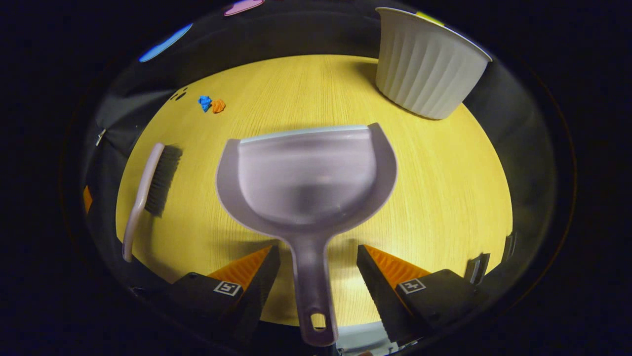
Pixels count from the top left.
Q: Point 291,286 is how far from the camera? Round it.
A: 0.14m
Q: Estimate the true distance between point 291,286 and point 230,242. Round it.
A: 0.09m
Q: How far would I have to move to get from point 243,108 to point 347,88 in a straight line? Round it.
A: 0.21m
Q: What is the distance between the camera and point 243,108? Round it.
A: 0.25m
Q: Which is the closer of the two, point 382,279 or point 336,250?
A: point 382,279
